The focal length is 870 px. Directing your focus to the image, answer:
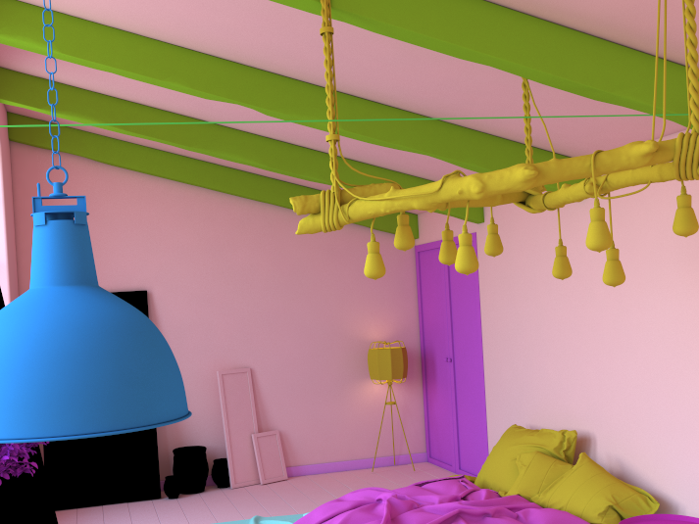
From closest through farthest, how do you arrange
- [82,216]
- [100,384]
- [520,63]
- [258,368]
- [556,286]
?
[100,384] < [82,216] < [520,63] < [556,286] < [258,368]

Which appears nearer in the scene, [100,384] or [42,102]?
[100,384]

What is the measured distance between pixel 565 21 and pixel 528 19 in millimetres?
185

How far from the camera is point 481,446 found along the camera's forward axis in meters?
8.86

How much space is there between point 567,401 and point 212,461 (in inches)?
165

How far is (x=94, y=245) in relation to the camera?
9.31 metres

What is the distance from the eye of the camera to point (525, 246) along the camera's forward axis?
308 inches

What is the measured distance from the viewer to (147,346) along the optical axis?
5.99 feet

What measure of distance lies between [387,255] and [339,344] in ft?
3.94

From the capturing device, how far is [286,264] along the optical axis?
9.91 metres

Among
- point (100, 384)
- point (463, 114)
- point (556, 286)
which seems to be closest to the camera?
point (100, 384)

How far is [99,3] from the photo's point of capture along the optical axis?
5.50 metres

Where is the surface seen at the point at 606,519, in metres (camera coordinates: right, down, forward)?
(1.76, 1.77, 5.94)

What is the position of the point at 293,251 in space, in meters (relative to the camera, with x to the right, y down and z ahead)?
(-0.64, -0.12, 9.95)

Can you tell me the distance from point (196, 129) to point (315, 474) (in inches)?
167

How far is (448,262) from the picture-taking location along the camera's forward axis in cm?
435

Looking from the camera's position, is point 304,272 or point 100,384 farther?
point 304,272

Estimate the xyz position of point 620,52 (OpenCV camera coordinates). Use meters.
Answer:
(1.42, -1.10, 4.67)

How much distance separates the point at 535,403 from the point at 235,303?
3.63 meters

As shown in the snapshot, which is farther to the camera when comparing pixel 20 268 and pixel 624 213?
pixel 20 268

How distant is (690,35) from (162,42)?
3.63m

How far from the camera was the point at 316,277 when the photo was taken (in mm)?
10007

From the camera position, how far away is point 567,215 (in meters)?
7.16
